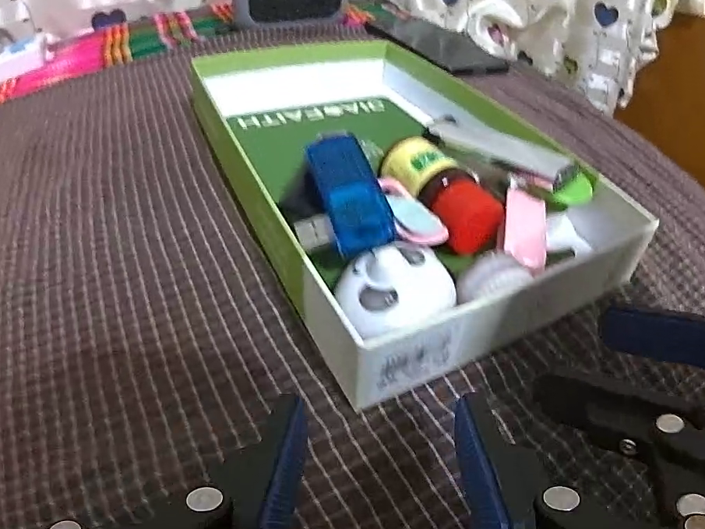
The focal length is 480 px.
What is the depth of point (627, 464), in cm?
13.9
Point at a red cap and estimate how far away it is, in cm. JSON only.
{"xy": [471, 216], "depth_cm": 18.5}
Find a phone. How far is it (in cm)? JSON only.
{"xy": [449, 51], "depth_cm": 39.9}
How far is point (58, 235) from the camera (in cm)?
19.7
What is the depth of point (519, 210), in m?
0.193
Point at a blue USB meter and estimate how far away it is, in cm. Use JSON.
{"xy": [354, 202], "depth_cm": 16.9}
